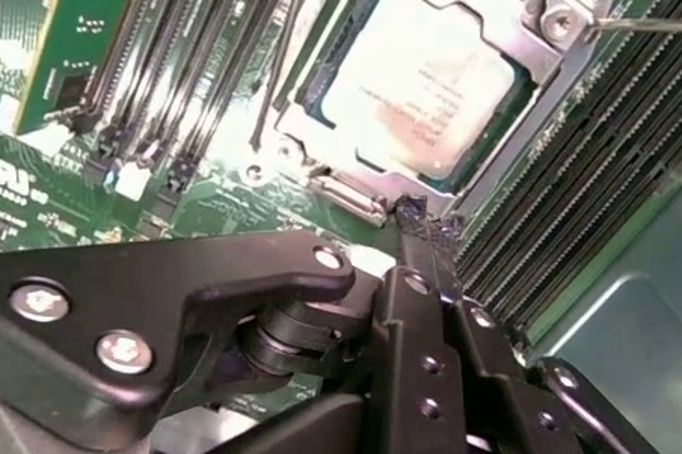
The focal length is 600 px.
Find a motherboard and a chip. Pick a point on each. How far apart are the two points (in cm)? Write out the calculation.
Motherboard: at (97, 85), depth ≈ 16.3 cm
Chip: at (418, 89), depth ≈ 16.4 cm
Difference across the image ≈ 8.8 cm
Depth difference = 16.4 - 16.3 = 0.1 cm
Straight-line distance = sqrt(difference across the image^2 + depth difference^2) = sqrt(8.8^2 + 0.1^2) = 8.8 cm
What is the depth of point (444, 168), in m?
0.177
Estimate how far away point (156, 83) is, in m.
0.167
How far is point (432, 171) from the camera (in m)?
0.178
